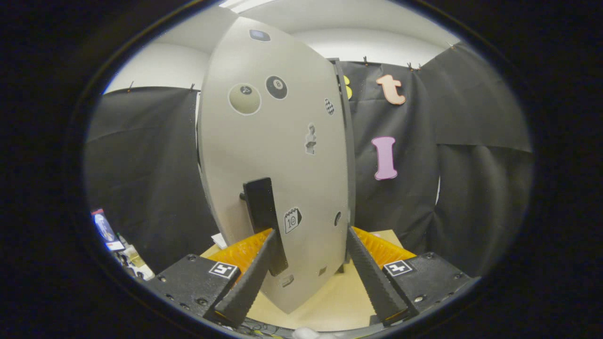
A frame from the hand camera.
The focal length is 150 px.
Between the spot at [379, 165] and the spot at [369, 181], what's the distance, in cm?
Roughly 13.4 centimetres.

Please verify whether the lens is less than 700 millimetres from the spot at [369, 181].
No.

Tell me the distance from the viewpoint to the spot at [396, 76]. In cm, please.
Roughly 70.6 centimetres.

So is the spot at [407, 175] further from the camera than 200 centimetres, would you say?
No.

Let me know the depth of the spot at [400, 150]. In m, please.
Roughly 0.810 metres.

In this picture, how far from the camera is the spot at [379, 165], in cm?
Roughly 86.1 centimetres.

